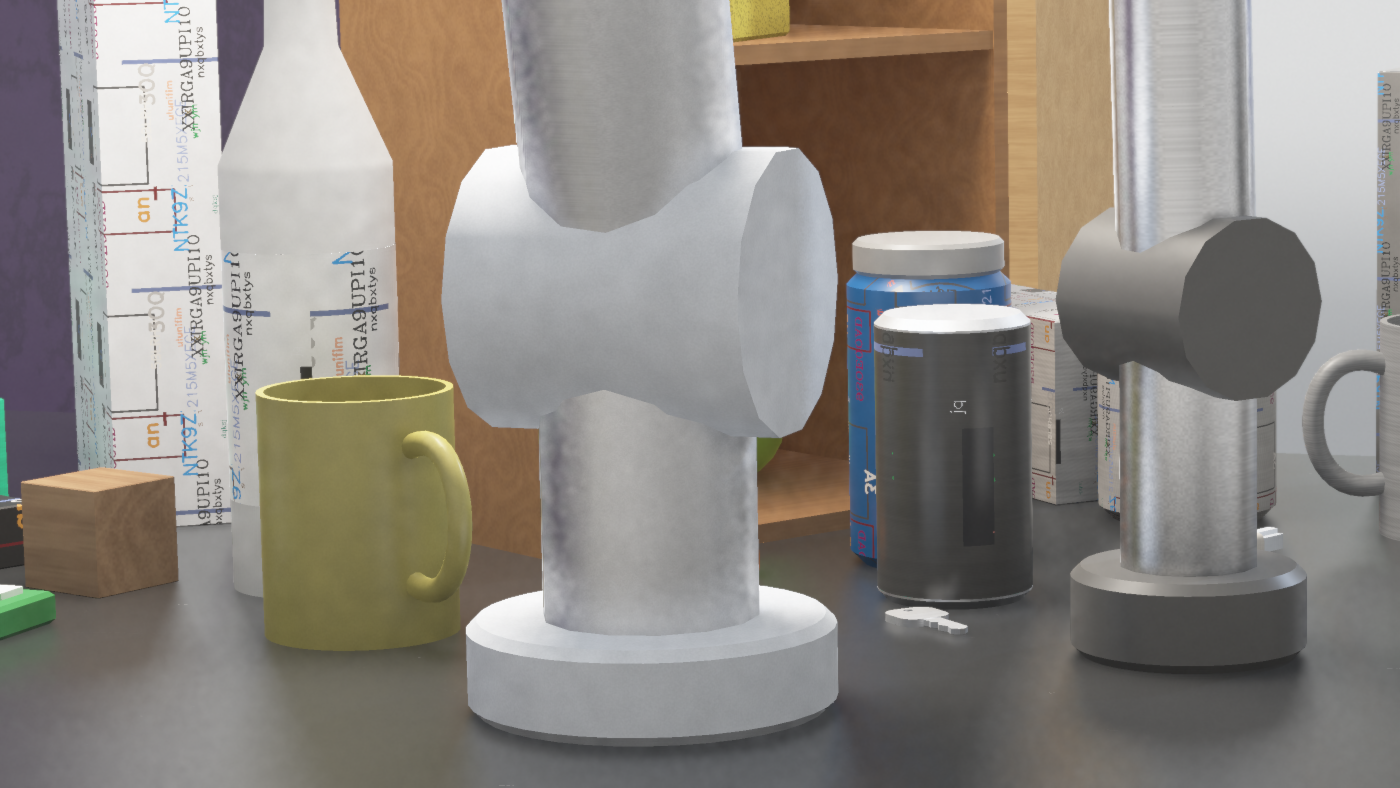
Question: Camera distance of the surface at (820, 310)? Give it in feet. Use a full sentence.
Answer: Relative to the camera, the surface at (820, 310) sits at a depth of 4.5ft.

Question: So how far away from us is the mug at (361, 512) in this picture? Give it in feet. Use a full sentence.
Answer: Along the camera's viewing axis, the mug at (361, 512) is 4.9ft out.

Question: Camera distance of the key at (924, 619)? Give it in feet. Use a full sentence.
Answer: From the look of it, the key at (924, 619) is 5.0ft from the camera.

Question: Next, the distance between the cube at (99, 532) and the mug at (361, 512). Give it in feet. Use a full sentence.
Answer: Measured in 3D, the distance from the cube at (99, 532) to the mug at (361, 512) is 0.6ft.

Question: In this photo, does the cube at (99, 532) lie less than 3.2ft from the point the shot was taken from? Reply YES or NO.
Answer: NO

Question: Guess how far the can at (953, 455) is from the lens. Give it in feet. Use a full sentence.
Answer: The picture puts the can at (953, 455) at a depth of 5.1ft.

